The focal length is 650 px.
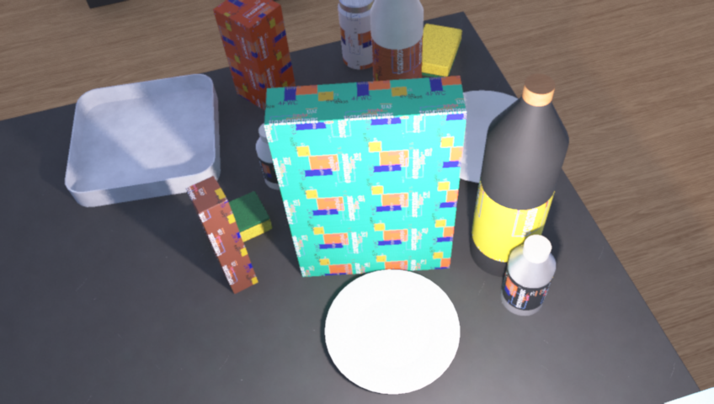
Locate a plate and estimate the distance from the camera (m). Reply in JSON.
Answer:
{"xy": [392, 332], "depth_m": 0.828}

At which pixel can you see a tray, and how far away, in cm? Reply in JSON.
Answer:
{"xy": [143, 140], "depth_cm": 105.3}

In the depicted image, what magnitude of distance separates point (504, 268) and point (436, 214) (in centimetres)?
14.5

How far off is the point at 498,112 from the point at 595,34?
168.0cm

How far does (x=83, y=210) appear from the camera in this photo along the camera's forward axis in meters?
0.98

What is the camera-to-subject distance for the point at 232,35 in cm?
98.0

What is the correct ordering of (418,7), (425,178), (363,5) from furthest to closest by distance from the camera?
1. (363,5)
2. (418,7)
3. (425,178)

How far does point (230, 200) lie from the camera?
0.97 metres

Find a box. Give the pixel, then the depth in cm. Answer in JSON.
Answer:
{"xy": [369, 172], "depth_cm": 70.8}

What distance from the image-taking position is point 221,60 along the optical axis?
8.282 feet

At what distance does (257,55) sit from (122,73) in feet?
5.69

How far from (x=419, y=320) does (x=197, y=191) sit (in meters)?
0.33

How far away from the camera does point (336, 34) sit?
2.58 meters

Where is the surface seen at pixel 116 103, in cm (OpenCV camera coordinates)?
(-41.1, -16.8, 110.7)

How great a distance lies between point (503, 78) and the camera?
1.09 m

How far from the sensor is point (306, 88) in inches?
26.36

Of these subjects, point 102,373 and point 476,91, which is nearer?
point 102,373

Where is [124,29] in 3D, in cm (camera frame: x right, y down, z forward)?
(-96.1, -71.4, 267.4)

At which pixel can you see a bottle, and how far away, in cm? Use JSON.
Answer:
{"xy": [518, 175], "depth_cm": 69.6}

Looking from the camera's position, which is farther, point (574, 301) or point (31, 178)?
point (31, 178)

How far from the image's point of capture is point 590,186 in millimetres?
2064
